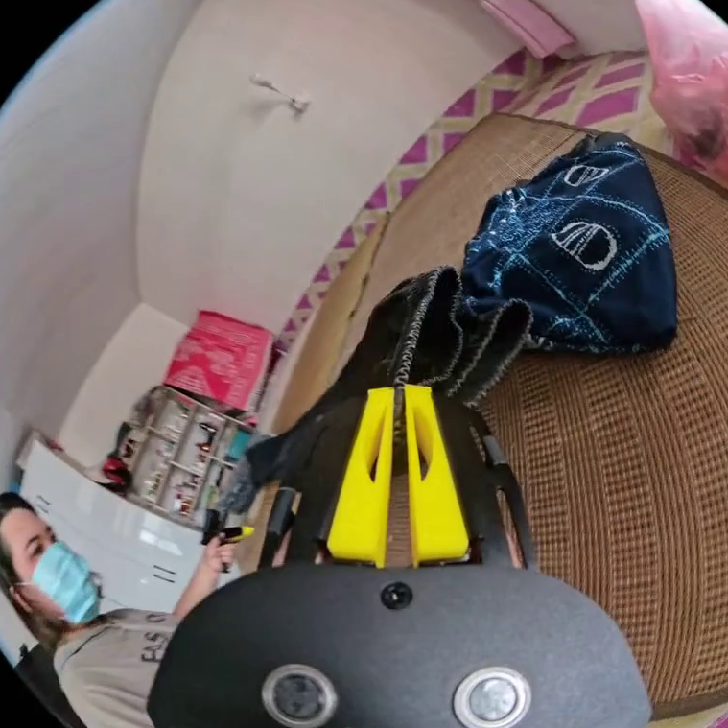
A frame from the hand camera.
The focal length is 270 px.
Between the surface at (528, 467) and the surface at (404, 148), the one closer to the camera is the surface at (528, 467).
The direct distance between the surface at (199, 370) and the surface at (528, 467) works out to 320 cm.
The distance between the lens and the surface at (237, 442) is 280 cm.
